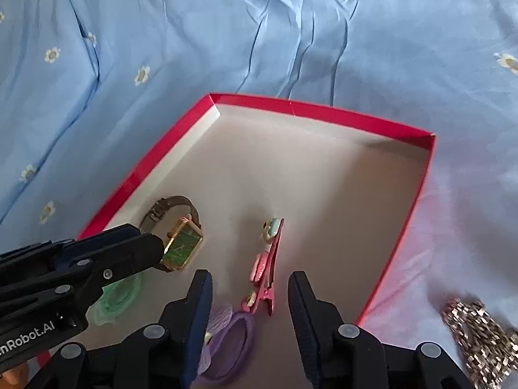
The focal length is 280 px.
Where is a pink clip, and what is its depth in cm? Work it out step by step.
Location: (262, 272)
Endpoints: (257, 308), (267, 221)
Size in the image = √((267 - 257)² + (308 - 221)²) = 88 px
Physical size ≈ 5.1 cm
Distance from the camera = focal length × physical size / size in the image = 280 × 5.1 / 88 = 16.2 cm
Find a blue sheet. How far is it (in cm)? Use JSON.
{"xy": [451, 14], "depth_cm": 20.6}
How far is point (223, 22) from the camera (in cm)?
37.0
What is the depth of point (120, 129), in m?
0.399
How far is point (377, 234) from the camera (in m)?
0.151
